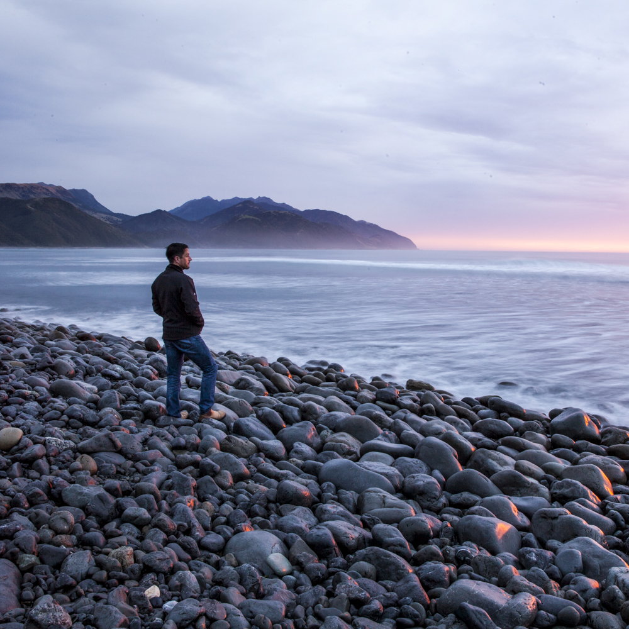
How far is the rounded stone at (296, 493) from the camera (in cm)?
389.3
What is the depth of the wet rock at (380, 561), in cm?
319.7
